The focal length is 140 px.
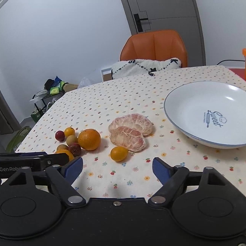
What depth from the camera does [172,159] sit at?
19.7cm

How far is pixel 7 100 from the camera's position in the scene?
2002 millimetres

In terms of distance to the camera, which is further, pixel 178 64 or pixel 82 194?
pixel 178 64

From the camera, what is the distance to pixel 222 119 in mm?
221

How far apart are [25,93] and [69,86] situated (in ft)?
3.44

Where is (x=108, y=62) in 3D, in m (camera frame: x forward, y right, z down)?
(1.679, -0.174, -0.763)

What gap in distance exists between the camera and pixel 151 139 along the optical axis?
243 mm

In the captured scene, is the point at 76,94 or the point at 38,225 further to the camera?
the point at 76,94

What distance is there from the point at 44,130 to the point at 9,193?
1.218 feet

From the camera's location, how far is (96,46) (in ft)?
5.11

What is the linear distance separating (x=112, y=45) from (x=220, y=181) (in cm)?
177.8

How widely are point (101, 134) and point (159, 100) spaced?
0.538 feet

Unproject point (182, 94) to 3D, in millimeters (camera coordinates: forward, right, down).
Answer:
(283, 129, -63)

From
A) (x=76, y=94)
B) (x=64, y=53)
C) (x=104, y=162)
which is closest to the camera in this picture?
(x=104, y=162)

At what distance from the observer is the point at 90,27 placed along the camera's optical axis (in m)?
1.40

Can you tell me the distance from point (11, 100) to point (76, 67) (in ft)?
5.29

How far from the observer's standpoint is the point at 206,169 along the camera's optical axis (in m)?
0.08

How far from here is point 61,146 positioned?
0.824 feet

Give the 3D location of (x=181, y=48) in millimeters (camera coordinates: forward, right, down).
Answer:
(722, 356, -449)

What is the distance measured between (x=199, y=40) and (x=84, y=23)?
4.661ft

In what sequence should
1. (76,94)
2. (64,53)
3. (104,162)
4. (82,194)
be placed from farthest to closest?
1. (64,53)
2. (76,94)
3. (104,162)
4. (82,194)

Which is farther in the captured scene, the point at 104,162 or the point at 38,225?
the point at 104,162

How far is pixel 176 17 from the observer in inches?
48.12
